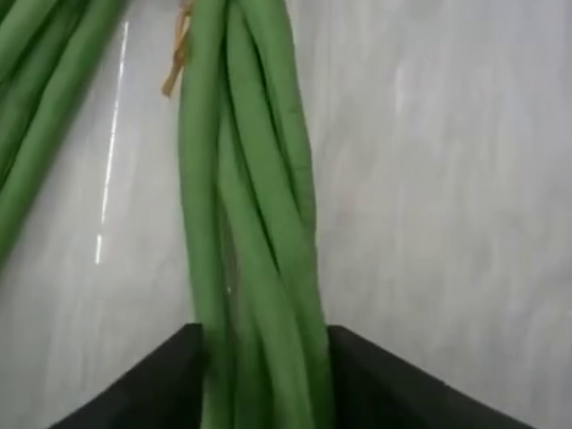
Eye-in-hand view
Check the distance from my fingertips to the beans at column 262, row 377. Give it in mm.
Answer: Estimated at 8 mm.
